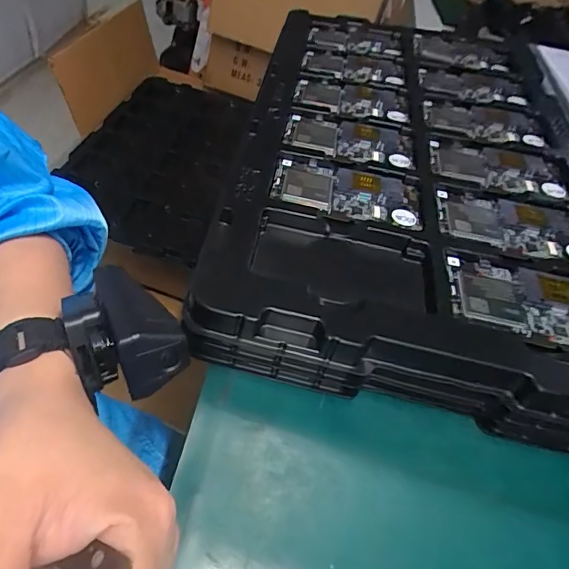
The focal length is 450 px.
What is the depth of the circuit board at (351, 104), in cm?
51.3
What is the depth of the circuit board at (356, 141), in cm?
45.5
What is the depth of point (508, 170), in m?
0.44
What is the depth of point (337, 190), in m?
0.40
